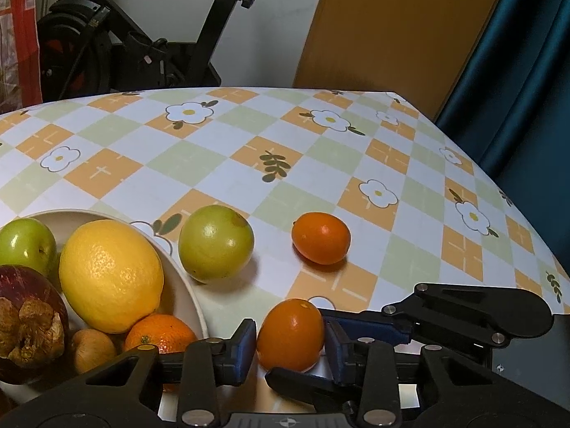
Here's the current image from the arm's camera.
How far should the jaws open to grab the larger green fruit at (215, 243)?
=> 45 millimetres
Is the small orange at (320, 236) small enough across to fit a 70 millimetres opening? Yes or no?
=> yes
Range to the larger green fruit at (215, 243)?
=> 167 millimetres
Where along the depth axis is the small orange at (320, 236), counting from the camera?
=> 204 millimetres
